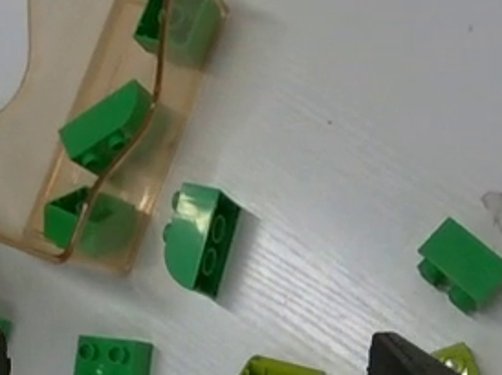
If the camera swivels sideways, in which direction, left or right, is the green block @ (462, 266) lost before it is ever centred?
left
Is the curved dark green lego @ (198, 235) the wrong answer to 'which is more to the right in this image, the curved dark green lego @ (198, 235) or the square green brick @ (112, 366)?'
no
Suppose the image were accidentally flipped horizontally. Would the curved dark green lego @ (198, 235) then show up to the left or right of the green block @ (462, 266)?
right
